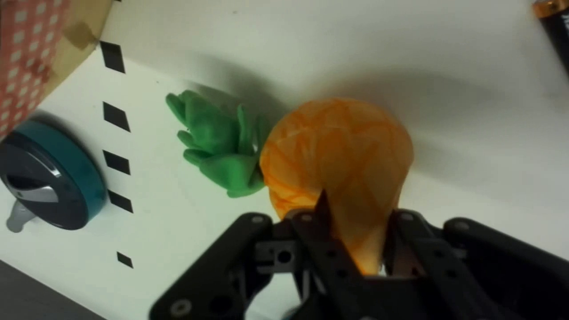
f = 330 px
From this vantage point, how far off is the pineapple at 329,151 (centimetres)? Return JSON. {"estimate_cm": 14.1}
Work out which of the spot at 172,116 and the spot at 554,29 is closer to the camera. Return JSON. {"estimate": "spot at 554,29"}
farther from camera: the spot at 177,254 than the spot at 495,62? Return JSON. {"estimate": true}
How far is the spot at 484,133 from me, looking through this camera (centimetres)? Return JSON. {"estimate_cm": 17.0}
